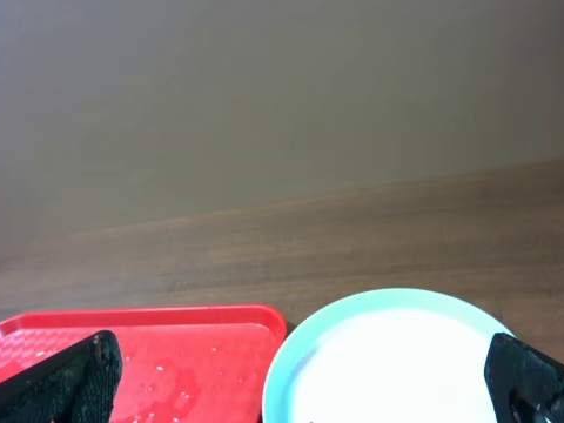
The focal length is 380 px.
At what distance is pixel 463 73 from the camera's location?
1.675ft

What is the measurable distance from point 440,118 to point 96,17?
531 mm

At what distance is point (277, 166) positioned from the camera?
63.6 cm

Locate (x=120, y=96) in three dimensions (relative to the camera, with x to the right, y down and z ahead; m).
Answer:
(-0.262, -0.186, 0.632)

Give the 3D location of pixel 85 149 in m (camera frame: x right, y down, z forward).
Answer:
(-0.349, -0.110, 0.695)

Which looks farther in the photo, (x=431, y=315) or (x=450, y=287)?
(x=450, y=287)

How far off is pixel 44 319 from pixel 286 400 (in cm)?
36.4

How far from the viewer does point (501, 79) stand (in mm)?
504

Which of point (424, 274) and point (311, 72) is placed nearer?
point (424, 274)

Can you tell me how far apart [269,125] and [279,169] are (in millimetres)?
77

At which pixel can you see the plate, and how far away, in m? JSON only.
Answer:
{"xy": [401, 358], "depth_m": 0.295}

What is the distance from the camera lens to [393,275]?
402 millimetres

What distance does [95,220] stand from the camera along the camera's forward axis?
2.522 feet

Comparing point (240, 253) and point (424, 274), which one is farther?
point (240, 253)

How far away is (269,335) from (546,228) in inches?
12.66

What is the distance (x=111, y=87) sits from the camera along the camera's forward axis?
2.060 feet

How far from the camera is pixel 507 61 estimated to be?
49.2 cm

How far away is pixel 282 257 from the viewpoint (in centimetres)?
49.4
